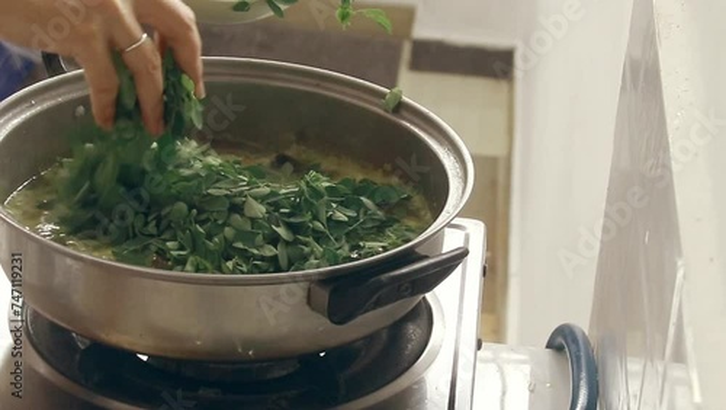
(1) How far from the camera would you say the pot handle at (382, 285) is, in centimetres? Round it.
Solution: approximately 88 centimetres
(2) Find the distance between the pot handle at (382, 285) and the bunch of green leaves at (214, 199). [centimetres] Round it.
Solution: approximately 16 centimetres
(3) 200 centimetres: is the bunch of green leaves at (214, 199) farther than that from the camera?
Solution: no
